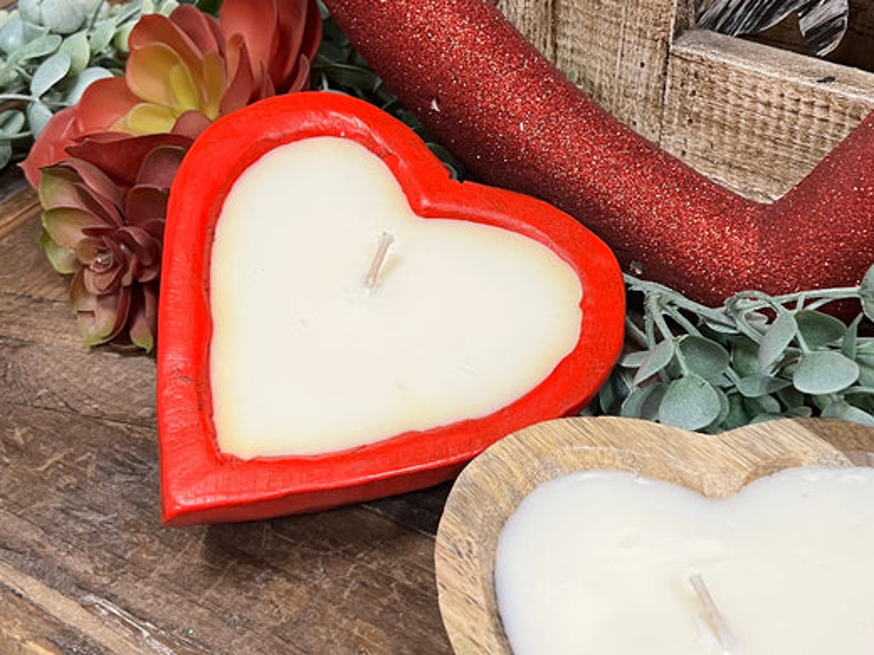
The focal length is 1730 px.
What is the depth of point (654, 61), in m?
0.56
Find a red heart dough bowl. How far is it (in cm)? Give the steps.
Position in the image: (387, 455)
Opposite edges: (158, 385), (595, 237)
Size in the image = sqrt((595 - 158)^2 + (385 - 237)^2) = 461 px
Physical size ≈ 13.2 cm
Distance from the camera = focal length * physical size / size in the image = 1730 * 13.2 / 461 = 49.5 cm
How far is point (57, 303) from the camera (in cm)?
57.6
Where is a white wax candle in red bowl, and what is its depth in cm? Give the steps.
Position in the image: (360, 314)
Opposite edges: (158, 345), (619, 277)
Size in the image = sqrt((619 - 158)^2 + (345 - 277)^2) = 466 px
Physical size ≈ 13.5 cm
Distance from the camera = focal length * physical size / size in the image = 1730 * 13.5 / 466 = 50.1 cm
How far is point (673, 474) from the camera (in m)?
0.45
